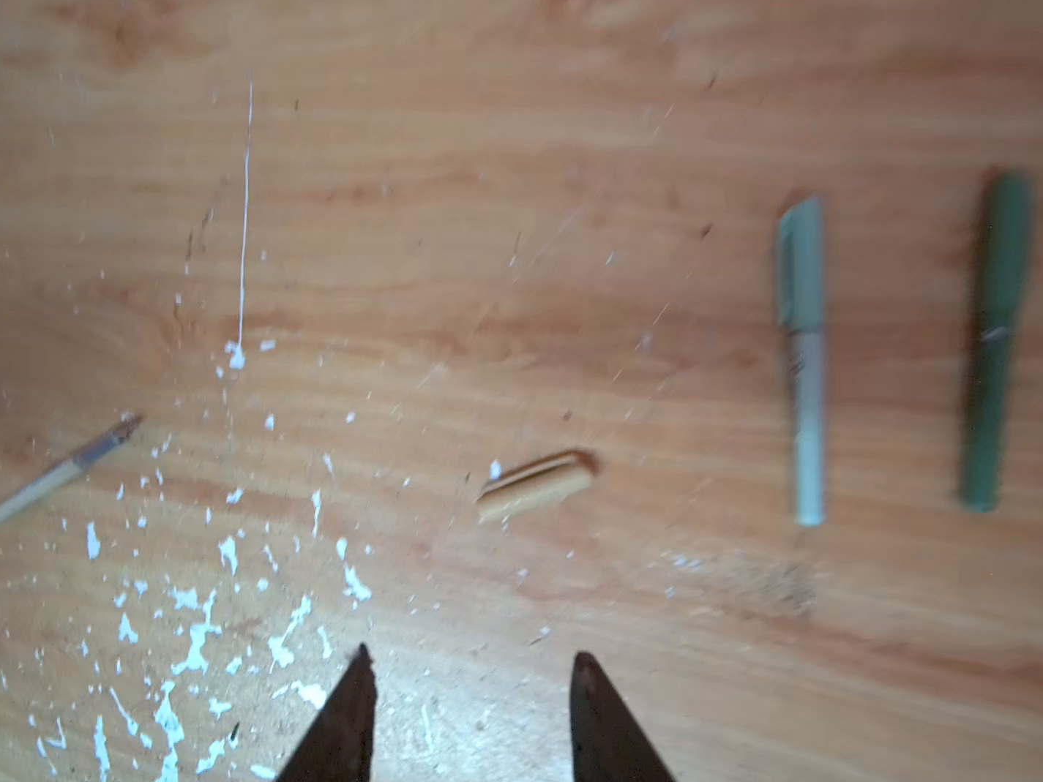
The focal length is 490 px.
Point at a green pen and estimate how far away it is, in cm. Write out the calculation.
Position in the image: (1008, 195)
Endpoints: (982, 512), (1012, 173)
Apparent size = sqrt((1012 - 982)^2 + (512 - 173)^2) = 340 px
True size ≈ 13.9 cm
Distance from the camera = focal length * true size / apparent size = 490 * 13.9 / 340 = 20.0 cm
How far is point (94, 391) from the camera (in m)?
0.317
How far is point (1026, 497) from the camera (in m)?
0.206
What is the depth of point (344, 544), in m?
0.269
